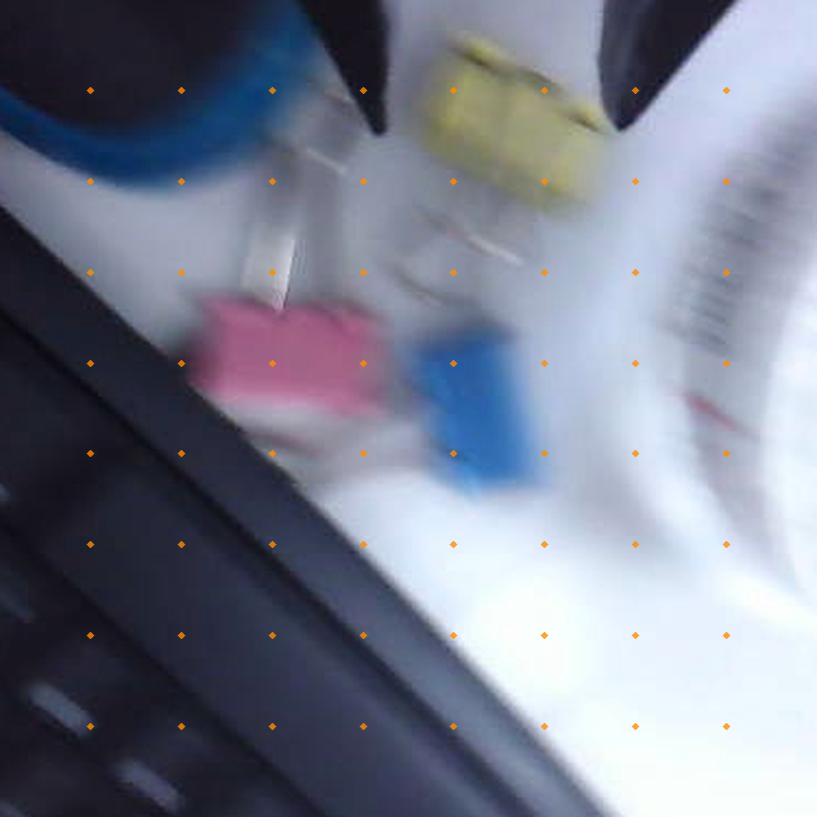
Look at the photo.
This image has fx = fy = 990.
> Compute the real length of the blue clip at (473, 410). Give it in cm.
2.7 cm end to end.
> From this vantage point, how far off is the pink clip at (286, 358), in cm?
Approximately 15.3 cm.
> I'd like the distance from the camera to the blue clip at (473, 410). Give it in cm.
About 15.7 cm from the camera.
